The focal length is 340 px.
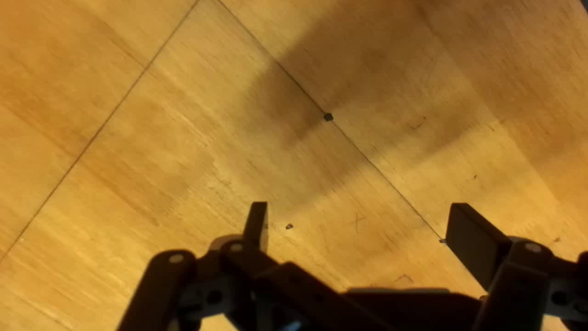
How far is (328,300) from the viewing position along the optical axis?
0.080 metres

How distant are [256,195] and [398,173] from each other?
0.102 m

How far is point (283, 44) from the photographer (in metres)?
0.203

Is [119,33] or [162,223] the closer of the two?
[119,33]

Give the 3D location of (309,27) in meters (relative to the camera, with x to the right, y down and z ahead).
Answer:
(0.008, -0.082, 0.199)

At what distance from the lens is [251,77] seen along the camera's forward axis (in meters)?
0.212

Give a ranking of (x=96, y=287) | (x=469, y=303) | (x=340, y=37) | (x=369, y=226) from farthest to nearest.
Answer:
1. (x=96, y=287)
2. (x=369, y=226)
3. (x=340, y=37)
4. (x=469, y=303)

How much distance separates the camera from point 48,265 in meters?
0.285

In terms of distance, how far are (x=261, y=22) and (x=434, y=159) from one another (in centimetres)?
14.2

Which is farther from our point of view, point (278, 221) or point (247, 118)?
point (278, 221)

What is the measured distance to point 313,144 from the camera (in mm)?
227

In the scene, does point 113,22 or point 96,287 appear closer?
point 113,22

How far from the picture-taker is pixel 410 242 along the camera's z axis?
0.831 ft

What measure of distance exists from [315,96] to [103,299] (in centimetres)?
25.6

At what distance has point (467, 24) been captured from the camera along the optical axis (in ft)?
0.634

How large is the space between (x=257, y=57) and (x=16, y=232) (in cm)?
24.4

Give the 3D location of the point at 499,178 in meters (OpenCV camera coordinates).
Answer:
(0.138, 0.008, 0.229)

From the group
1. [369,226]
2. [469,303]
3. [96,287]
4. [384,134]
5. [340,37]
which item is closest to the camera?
[469,303]

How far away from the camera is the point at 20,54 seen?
8.48 inches

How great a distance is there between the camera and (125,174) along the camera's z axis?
0.804 feet

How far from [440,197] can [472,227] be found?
0.106 meters

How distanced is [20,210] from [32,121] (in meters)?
0.079

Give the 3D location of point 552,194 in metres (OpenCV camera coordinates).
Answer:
(0.176, 0.019, 0.231)
